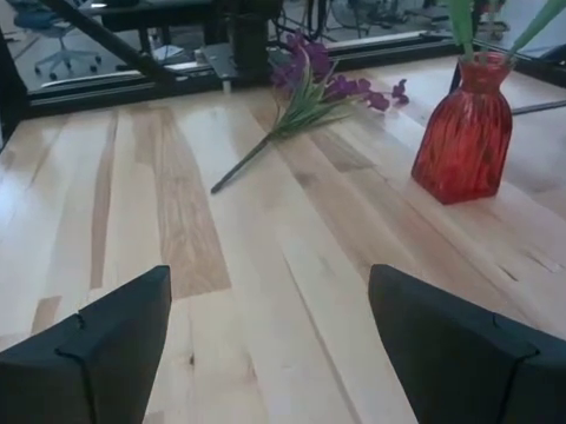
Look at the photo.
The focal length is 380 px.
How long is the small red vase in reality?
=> Around 116 millimeters
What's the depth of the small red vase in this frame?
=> Around 307 millimeters
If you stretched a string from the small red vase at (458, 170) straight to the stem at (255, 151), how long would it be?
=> Around 189 millimeters
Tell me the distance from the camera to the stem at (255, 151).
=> Around 406 millimeters
